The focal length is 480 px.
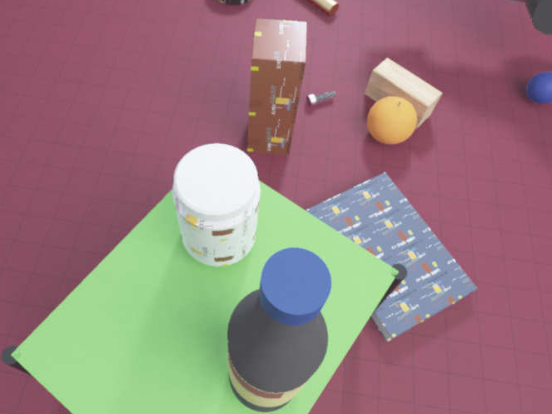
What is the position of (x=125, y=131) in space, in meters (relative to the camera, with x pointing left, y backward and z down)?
(0.240, -0.744, -0.121)

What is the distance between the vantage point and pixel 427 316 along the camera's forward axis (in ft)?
2.02

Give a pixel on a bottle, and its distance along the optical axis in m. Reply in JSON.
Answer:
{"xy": [279, 331], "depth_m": 0.222}

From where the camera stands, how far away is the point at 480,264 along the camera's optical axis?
68.3 centimetres

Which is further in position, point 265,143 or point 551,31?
point 551,31

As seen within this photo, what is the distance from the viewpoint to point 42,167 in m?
0.70

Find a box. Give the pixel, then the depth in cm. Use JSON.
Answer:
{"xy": [276, 84], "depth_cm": 61.0}

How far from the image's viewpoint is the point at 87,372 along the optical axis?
39.2cm

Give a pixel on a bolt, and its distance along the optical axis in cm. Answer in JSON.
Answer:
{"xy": [314, 99], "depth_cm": 78.2}

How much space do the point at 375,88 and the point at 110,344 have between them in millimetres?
583

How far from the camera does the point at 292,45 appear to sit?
58.8 cm

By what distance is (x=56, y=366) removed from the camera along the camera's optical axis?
39.2cm

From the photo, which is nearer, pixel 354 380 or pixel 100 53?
pixel 354 380

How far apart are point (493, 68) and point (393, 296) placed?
48.7 cm

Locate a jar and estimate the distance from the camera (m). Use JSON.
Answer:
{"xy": [216, 203], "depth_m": 0.360}

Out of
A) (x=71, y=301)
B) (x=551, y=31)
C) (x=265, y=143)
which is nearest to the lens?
(x=71, y=301)

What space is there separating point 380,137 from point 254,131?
0.19 metres

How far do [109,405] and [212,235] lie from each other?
0.536 feet

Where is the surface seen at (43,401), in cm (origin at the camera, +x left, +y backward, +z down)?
(27.6, -54.9, 23.1)

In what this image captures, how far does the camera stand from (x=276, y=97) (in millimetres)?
630

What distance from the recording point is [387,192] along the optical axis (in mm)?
701
